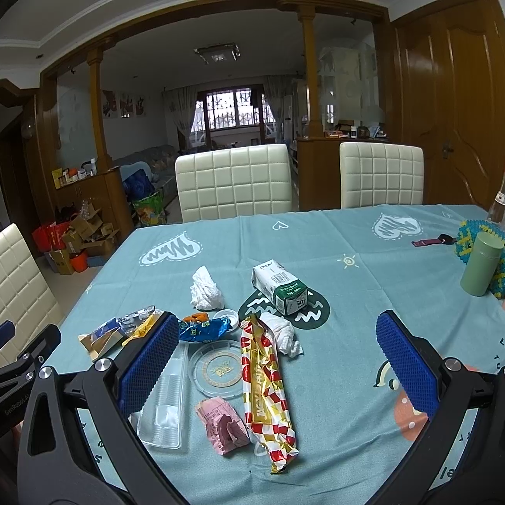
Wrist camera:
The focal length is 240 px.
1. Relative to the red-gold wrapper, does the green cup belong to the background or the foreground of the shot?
The background
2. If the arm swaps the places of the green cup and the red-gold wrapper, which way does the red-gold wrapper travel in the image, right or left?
Right
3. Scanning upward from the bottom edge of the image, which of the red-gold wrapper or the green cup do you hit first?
The red-gold wrapper
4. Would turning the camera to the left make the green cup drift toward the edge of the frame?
Yes
